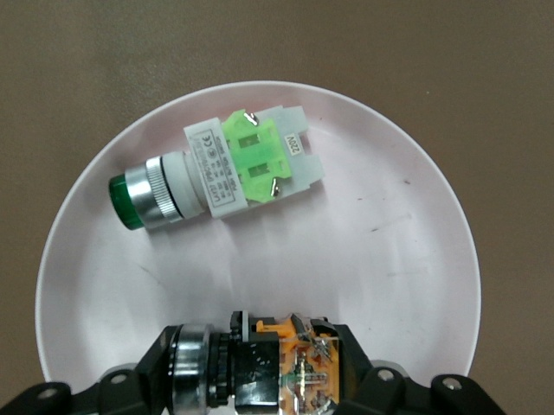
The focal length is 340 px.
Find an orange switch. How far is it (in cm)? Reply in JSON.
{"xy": [299, 367], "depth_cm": 12.3}
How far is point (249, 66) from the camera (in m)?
0.159
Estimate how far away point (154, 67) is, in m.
0.154
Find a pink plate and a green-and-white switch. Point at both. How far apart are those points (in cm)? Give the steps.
Pink plate: at (406, 259), depth ≈ 16.2 cm
Green-and-white switch: at (217, 169), depth ≈ 12.8 cm
Gap across the image ≈ 9.4 cm
Depth gap = 16.2 - 12.8 = 3.4 cm
Straight-line distance = √(gap across the image² + depth gap²) = √(9.4² + 3.4²) = 10.0 cm
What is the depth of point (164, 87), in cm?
15.4
